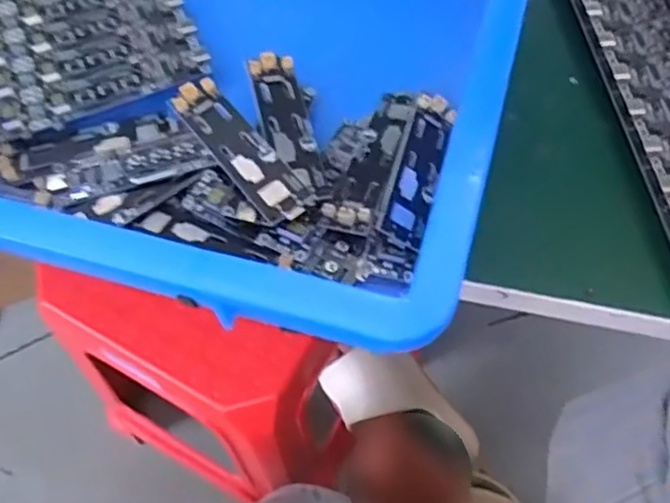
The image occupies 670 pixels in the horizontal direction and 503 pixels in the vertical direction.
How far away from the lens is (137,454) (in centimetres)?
101.7

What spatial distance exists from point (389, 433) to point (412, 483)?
62mm

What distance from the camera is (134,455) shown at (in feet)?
3.343

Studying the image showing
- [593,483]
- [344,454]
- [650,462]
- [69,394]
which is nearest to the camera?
[650,462]

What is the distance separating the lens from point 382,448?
78.3 centimetres

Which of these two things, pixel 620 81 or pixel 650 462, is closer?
pixel 620 81

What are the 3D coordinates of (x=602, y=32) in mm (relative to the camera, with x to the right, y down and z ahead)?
(146, -119, 359)

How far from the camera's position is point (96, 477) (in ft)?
3.324

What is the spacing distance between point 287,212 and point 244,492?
0.614m

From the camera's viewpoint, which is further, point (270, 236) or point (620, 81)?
point (620, 81)

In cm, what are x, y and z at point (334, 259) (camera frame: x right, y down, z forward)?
(0.0, 0.4, 30.1)

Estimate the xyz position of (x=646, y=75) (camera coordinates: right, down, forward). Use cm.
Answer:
(16.4, -9.3, 34.8)

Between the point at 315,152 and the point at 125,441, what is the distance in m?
0.855

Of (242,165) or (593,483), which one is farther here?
(593,483)

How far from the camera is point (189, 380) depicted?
0.584 metres

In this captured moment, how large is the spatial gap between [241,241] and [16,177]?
0.118 m

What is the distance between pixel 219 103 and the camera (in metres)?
0.321

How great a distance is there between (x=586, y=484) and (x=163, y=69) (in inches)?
18.65

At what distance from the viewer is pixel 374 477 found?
0.777 metres

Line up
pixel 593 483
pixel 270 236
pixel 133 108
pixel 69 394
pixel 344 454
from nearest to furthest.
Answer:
pixel 270 236
pixel 133 108
pixel 593 483
pixel 344 454
pixel 69 394

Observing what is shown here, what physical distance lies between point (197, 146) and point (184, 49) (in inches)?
2.73

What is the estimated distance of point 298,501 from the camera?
2.178ft

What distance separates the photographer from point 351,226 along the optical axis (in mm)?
299
